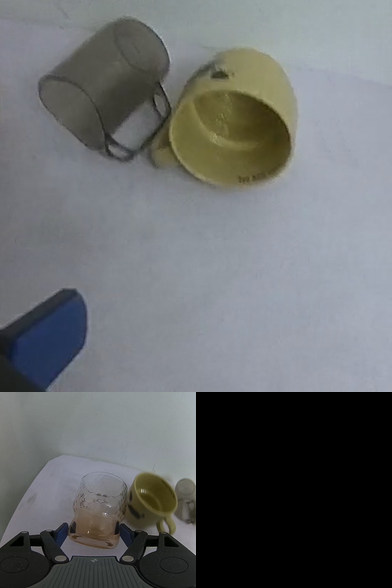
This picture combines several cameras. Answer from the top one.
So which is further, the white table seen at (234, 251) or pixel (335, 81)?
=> Pixel (335, 81).
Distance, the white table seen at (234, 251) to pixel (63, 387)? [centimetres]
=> About 15.4cm.
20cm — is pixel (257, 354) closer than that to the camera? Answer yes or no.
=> No.
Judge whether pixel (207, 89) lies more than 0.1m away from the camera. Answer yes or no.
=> Yes.
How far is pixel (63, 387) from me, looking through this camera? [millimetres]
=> About 330mm.
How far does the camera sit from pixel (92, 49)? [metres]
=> About 0.387m.
